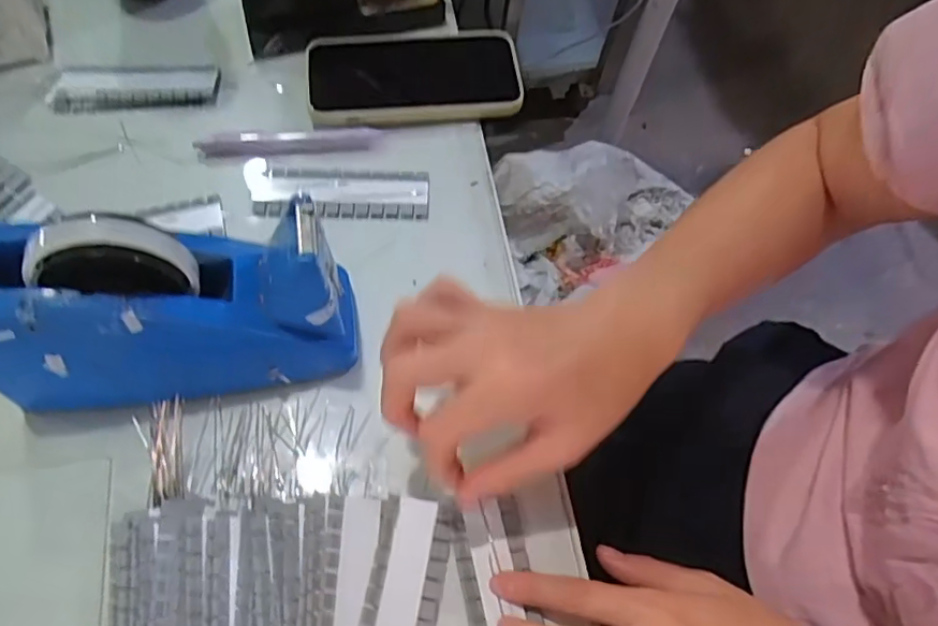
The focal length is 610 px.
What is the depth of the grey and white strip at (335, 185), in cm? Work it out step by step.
Edges: (246, 187), (429, 194)
Actual span parallel to the image plane: about 13.0 cm
Span in the image = sqrt((429 - 246)^2 + (194 - 187)^2) = 183 px
Depth = focal length * actual span / span in the image = 610 * 13.0 / 183 = 43.3 cm
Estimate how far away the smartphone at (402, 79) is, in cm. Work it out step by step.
Edges: (307, 86), (521, 75)
Actual span parallel to the image plane: about 16.2 cm
Span in the image = sqrt((521 - 307)^2 + (86 - 75)^2) = 214 px
Depth = focal length * actual span / span in the image = 610 * 16.2 / 214 = 46.2 cm
